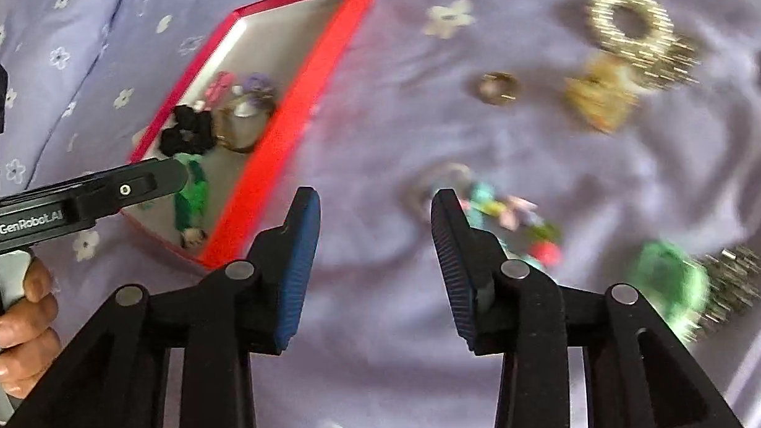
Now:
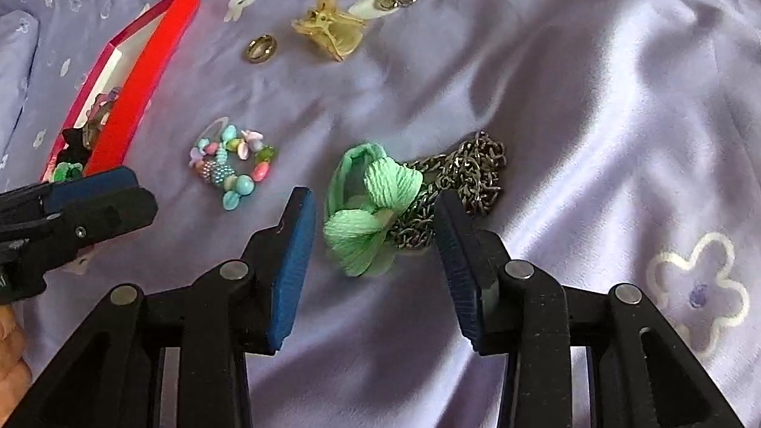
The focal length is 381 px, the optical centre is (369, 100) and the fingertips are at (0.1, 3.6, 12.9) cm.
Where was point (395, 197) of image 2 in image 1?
[699, 302]
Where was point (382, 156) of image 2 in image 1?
[689, 261]
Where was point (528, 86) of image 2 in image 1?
out of view
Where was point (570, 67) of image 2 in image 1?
out of view
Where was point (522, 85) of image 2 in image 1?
out of view
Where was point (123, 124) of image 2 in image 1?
[287, 130]
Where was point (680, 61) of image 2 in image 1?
out of view
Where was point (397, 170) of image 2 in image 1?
[700, 277]
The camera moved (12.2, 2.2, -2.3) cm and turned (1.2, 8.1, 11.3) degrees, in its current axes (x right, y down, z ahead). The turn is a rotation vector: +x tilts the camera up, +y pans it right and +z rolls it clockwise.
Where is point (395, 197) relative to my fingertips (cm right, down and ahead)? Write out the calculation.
In image 1: (699, 302)
Lens distortion: too large to triangulate
Estimated depth: about 13.2 cm
Right of the camera = (x - centre x) * depth / focal length = (395 - 369) * 13.2 / 381 = 0.9 cm
Down from the camera = (y - centre y) * depth / focal length = (197 - 100) * 13.2 / 381 = 3.4 cm
Offset = (right, down, depth) - fingertips = (0.9, 3.4, 13.2) - (0.1, 3.6, 12.9) = (0.8, -0.2, 0.3) cm
Would the fingertips close on that exact spot? yes
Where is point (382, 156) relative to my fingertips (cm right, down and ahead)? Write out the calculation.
In image 1: (689, 261)
Lens distortion: too large to triangulate
Estimated depth: about 15.0 cm
Right of the camera = (x - centre x) * depth / focal length = (382 - 369) * 15.0 / 381 = 0.5 cm
Down from the camera = (y - centre y) * depth / focal length = (156 - 100) * 15.0 / 381 = 2.2 cm
Offset = (right, down, depth) - fingertips = (0.5, 2.2, 15.0) - (0.1, 3.6, 12.9) = (0.4, -1.4, 2.1) cm
Would the fingertips close on that exact spot? no
